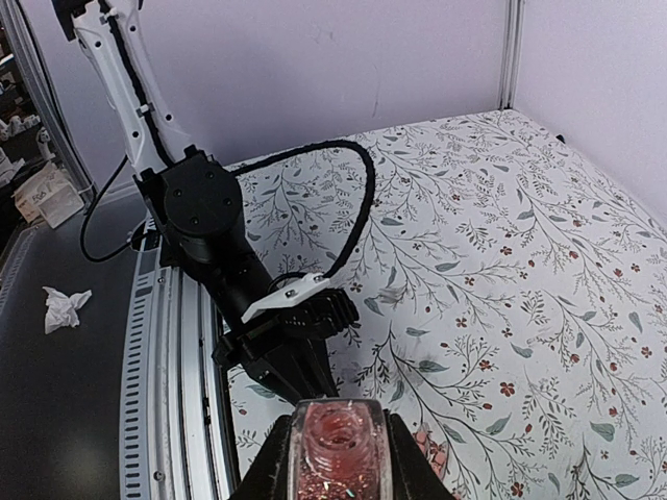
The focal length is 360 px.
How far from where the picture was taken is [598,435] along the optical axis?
0.253 metres

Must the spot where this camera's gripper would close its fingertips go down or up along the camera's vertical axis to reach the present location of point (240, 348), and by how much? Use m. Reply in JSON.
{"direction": "down", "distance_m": 0.024}

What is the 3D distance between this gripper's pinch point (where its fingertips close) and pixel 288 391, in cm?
20.2

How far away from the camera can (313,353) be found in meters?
0.278

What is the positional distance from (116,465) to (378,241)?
432 millimetres

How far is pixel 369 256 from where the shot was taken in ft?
1.523

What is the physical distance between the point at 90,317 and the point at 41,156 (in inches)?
34.87

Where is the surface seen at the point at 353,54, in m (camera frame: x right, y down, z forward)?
(0.039, -0.395, 0.653)

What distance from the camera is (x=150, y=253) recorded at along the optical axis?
51.4 centimetres

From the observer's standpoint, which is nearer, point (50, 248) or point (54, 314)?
point (54, 314)

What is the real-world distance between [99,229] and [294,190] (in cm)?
39.2

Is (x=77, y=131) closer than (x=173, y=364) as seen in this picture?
No

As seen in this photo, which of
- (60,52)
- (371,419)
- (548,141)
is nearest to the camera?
(371,419)

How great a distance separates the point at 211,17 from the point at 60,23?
0.393m

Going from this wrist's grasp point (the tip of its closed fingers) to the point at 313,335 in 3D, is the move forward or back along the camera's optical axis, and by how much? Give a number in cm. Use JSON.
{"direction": "forward", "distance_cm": 12.6}

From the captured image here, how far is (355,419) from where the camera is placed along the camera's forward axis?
0.072 m

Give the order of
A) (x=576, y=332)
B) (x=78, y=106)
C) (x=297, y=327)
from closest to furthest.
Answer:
(x=297, y=327) < (x=576, y=332) < (x=78, y=106)

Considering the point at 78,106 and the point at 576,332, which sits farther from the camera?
the point at 78,106

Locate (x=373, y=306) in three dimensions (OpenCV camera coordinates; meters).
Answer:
(0.045, 0.068, 0.407)

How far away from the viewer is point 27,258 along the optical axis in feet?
1.824

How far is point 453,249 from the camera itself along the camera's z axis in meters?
0.456

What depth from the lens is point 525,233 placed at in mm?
459

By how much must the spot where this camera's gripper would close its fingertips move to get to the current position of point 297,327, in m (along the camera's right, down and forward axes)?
(-0.026, -0.001, 0.134)

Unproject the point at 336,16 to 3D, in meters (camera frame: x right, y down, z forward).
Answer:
(0.003, -0.451, 0.590)

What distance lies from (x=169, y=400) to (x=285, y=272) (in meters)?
0.217

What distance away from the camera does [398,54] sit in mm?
674

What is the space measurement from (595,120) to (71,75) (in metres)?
1.034
